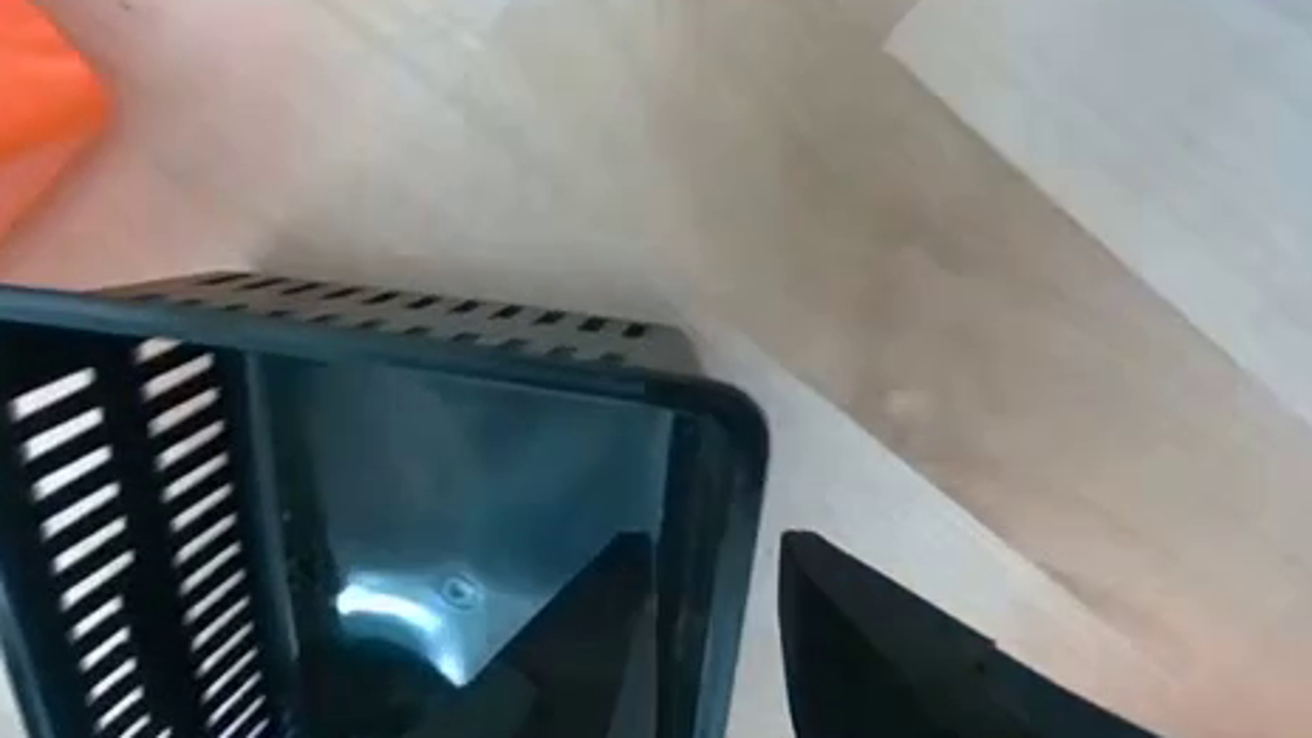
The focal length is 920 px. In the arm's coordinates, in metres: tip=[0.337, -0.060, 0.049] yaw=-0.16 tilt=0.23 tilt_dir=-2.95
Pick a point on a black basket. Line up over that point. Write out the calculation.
Black basket: at (295, 476)
Spot straight below the gripper: (740, 549)
Error right in the picture ~ -0.093 m
Error up in the picture ~ -0.023 m (measured in the arm's xy plane; from this camera angle, the point appears above the landing spot)
Picture right, in the arm's axes = (cos(yaw), sin(yaw)) = (cos(-0.16), sin(-0.16)) = (0.987, -0.159)
Picture up, in the arm's axes = (-sin(yaw), cos(yaw)) = (0.159, 0.987)
Move = error right * picture right + error up * picture up = -0.093 * (0.987, -0.159) + (-0.023) * (0.159, 0.987) = (-0.095, -0.008) m
Goal = tip + move = (0.337, -0.060) + (-0.095, -0.008) = (0.242, -0.068) m
Distance to move = sqrt((-0.095)**2 + (-0.008)**2) = 0.095 m
Lined up to begin with (within 0.02 m)? 0.095 >= 0.02, so no
